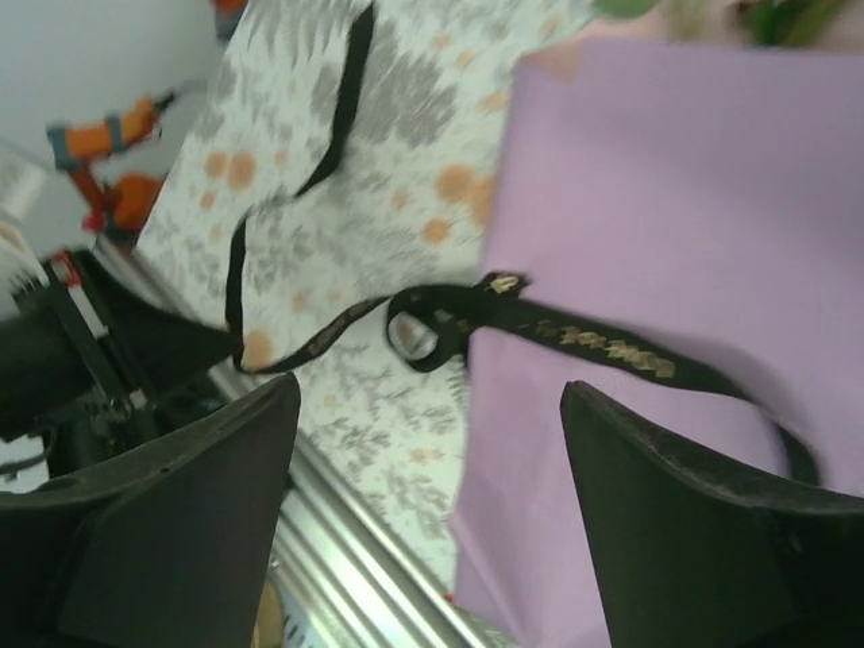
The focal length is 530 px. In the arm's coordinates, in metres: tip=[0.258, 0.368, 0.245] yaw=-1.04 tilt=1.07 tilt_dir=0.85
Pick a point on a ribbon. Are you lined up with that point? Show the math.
Ribbon: pixel (594, 339)
Spot straight below the gripper: (603, 387)
Offset right in the picture: about 0.004 m
Offset up in the picture: about 0.029 m
Picture right, in the arm's axes = (cos(yaw), sin(yaw)) = (cos(-1.04), sin(-1.04)) = (0.506, -0.862)
Picture up, in the arm's axes = (-sin(yaw), cos(yaw)) = (0.862, 0.506)
Move = offset right * picture right + offset up * picture up = 0.004 * (0.506, -0.862) + 0.029 * (0.862, 0.506) = (0.027, 0.011) m
Goal = tip + move = (0.258, 0.368) + (0.027, 0.011) = (0.285, 0.379) m
Length of the move = sqrt(0.027^2 + 0.011^2) = 0.029 m
Lined up (within 0.02 m)? 0.029 >= 0.02, so no
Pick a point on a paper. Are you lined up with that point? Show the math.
Paper: pixel (675, 189)
Spot straight below the gripper: (603, 387)
Offset right in the picture: about 0.052 m
Offset up in the picture: about 0.111 m
Picture right, in the arm's axes = (cos(yaw), sin(yaw)) = (cos(-1.04), sin(-1.04)) = (0.506, -0.862)
Picture up, in the arm's axes = (-sin(yaw), cos(yaw)) = (0.862, 0.506)
Move = offset right * picture right + offset up * picture up = 0.052 * (0.506, -0.862) + 0.111 * (0.862, 0.506) = (0.122, 0.011) m
Goal = tip + move = (0.258, 0.368) + (0.122, 0.011) = (0.380, 0.379) m
Length of the move = sqrt(0.122^2 + 0.011^2) = 0.122 m
Lined up (within 0.02 m)? 0.122 >= 0.02, so no
